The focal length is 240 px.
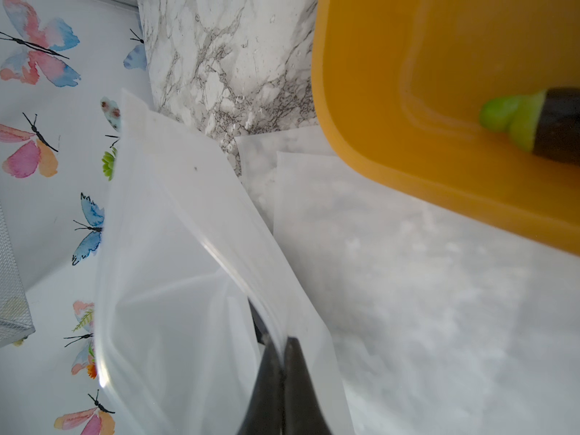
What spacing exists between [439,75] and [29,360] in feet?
2.431

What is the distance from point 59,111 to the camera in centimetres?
45.2

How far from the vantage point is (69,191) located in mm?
469

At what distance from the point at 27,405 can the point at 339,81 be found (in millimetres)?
742

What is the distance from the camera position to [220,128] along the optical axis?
33.2 cm

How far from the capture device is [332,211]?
8.66 inches

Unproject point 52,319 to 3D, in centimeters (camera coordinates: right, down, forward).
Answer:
(-47.8, 19.1, 46.1)

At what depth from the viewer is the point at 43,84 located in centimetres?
43.5

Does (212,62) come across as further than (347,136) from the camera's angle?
Yes

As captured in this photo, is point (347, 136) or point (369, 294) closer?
point (347, 136)

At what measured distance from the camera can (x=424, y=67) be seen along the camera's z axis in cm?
15.3

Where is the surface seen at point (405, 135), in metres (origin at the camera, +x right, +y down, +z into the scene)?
(0.070, -0.047, 0.152)

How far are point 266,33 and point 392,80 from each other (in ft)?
0.501

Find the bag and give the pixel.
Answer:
(171, 301)

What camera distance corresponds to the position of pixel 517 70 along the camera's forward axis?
12.7 cm

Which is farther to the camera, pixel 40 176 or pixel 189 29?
pixel 40 176

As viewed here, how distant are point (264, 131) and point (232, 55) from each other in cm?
10.1

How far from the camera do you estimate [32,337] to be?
444 millimetres
